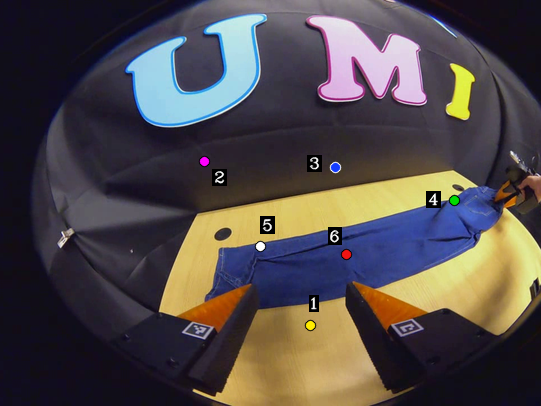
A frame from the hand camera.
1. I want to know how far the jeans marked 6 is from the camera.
34 centimeters.
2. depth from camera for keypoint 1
23 centimeters.
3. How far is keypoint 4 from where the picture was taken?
35 centimeters.
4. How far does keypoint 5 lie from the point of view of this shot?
42 centimeters.
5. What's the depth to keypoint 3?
47 centimeters.
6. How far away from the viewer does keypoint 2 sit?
42 centimeters.
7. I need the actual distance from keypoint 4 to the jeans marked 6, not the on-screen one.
45 centimeters.
